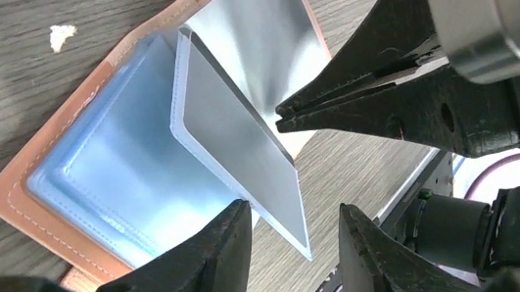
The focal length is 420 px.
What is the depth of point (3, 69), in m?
0.12
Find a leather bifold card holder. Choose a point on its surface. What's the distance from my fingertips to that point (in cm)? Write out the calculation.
Where the fingertips would meet: pixel (293, 211), depth ≈ 14.9 cm
Leather bifold card holder: pixel (161, 145), depth ≈ 15.4 cm
Ahead = object depth - fingertip depth = 15.4 - 14.9 = 0.5 cm
Right of the fingertips ≈ -4.8 cm
Down from the fingertips ≈ -2.3 cm
Straight-line distance = sqrt(ahead^2 + right^2 + down^2) = sqrt(0.5^2 + (-4.8)^2 + (-2.3)^2) = 5.3 cm
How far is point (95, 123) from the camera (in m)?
0.13
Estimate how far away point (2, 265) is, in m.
0.13
